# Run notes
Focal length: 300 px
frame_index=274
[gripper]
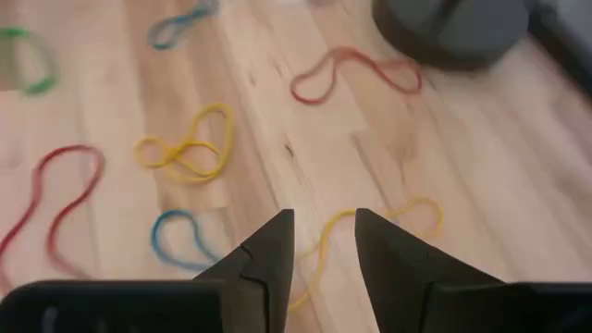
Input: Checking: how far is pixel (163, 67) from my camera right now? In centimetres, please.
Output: 26.2 cm.
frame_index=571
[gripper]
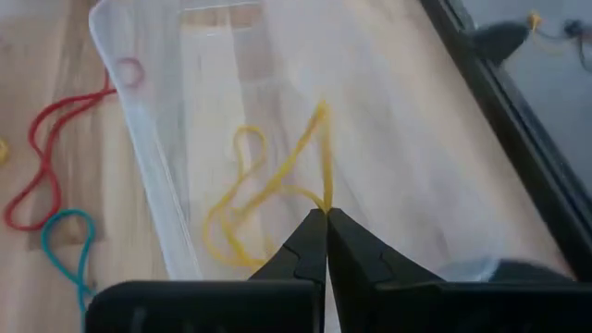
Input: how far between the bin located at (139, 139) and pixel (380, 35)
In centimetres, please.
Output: 25.1 cm.
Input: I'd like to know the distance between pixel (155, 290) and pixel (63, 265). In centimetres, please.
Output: 17.5 cm.
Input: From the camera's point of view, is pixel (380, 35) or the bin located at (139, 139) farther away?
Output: Pixel (380, 35).
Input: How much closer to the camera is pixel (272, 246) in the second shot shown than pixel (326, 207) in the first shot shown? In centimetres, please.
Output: 3.2 cm.
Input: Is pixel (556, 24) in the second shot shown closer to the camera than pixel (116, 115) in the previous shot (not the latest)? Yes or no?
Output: No.
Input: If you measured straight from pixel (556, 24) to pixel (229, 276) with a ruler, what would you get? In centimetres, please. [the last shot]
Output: 289.0 cm.
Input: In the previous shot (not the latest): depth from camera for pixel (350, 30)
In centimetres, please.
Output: 30.3 cm.
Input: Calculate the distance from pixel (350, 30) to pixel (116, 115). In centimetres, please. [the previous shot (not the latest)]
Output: 22.9 cm.
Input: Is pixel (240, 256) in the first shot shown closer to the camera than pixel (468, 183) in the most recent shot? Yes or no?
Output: Yes.
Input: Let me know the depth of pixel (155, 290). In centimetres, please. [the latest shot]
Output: 3.6 cm.
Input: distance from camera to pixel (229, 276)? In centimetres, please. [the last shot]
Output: 17.9 cm.
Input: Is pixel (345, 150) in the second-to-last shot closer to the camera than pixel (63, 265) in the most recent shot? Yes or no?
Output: No.
